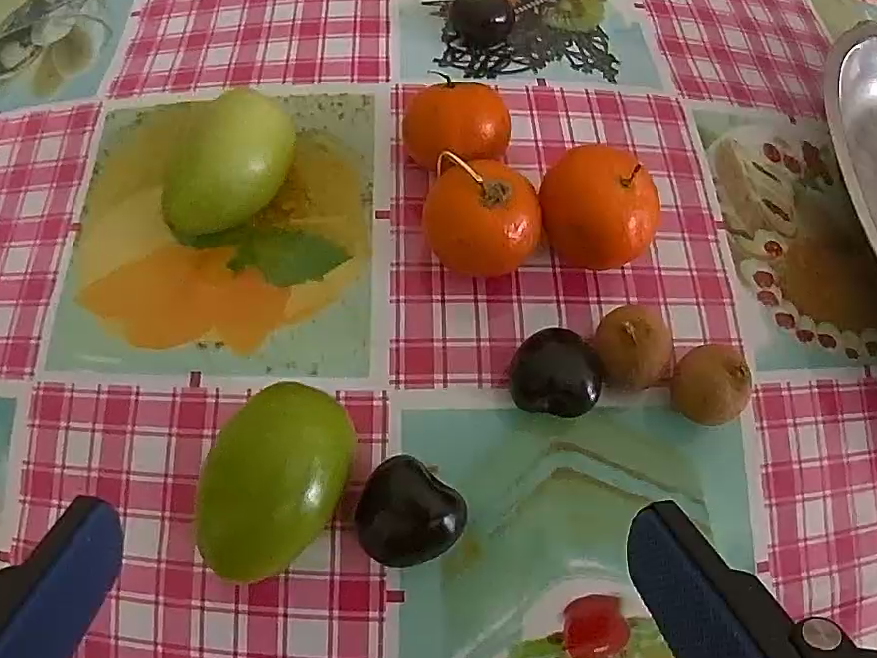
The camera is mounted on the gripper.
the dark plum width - 1.1 inches
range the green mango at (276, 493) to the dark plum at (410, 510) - 1.3 inches
